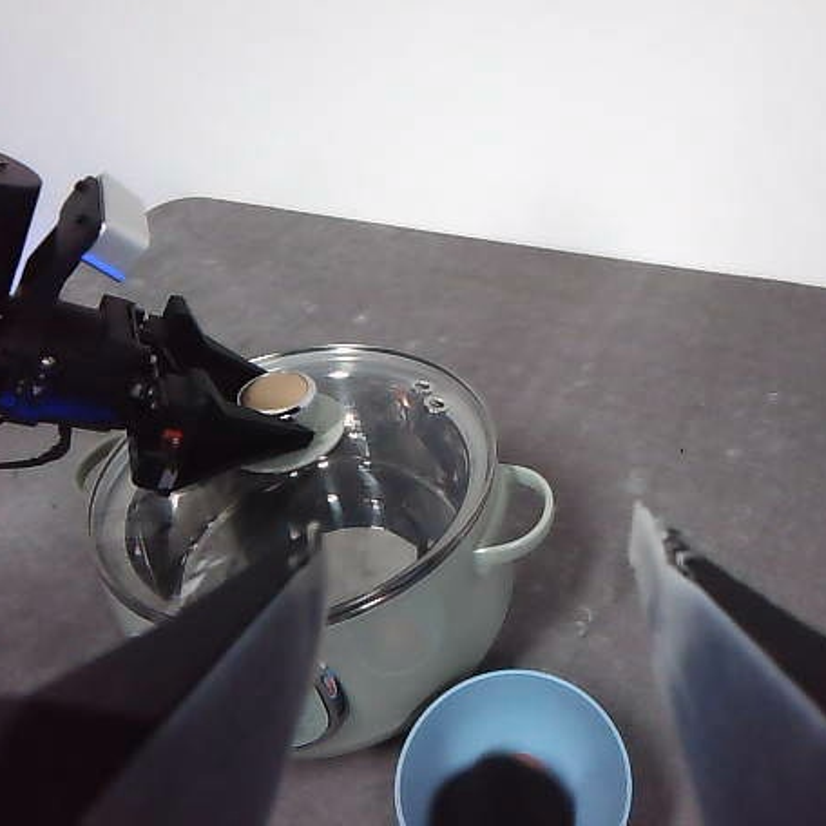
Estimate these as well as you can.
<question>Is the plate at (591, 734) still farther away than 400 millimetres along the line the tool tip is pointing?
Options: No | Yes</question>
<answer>No</answer>
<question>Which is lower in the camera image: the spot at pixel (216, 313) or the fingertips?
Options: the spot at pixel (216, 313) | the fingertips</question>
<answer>the fingertips</answer>
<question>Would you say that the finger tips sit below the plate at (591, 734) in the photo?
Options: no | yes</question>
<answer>no</answer>
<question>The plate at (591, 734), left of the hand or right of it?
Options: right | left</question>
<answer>right</answer>
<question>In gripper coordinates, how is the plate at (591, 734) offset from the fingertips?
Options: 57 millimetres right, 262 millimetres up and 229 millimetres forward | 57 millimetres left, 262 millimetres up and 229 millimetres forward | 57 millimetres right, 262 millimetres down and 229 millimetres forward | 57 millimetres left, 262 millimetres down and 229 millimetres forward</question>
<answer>57 millimetres right, 262 millimetres down and 229 millimetres forward</answer>
